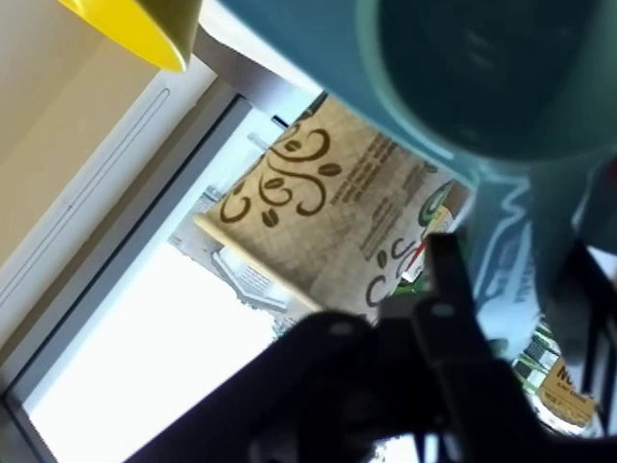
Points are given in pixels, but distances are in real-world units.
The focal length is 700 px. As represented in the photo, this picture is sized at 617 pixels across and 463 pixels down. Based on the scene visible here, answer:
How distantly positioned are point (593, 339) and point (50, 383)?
1.709 metres

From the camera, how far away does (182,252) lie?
6.073ft

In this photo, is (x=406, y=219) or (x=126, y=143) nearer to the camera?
(x=406, y=219)

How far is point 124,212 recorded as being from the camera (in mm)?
1664

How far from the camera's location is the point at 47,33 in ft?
5.427

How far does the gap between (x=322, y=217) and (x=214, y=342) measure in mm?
1635

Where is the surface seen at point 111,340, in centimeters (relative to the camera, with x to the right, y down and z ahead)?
(-48.3, 26.7, 180.3)

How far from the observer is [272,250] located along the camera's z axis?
0.833 feet

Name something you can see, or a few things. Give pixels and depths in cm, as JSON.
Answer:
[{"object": "blue-green scoop", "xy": [569, 69], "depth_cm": 12.5}]

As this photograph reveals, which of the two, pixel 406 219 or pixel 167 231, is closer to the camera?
pixel 406 219

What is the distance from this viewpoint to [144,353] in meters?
1.818

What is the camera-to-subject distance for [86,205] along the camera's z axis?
63.86 inches

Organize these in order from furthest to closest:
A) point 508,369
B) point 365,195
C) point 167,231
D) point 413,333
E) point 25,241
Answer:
point 167,231, point 25,241, point 365,195, point 413,333, point 508,369

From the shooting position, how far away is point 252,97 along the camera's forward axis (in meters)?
0.661

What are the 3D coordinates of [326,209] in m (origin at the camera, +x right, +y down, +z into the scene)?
(0.007, -0.008, 0.257)

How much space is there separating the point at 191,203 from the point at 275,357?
5.597ft

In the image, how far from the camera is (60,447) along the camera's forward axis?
166.4 centimetres

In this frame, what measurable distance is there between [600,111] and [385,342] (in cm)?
5.7
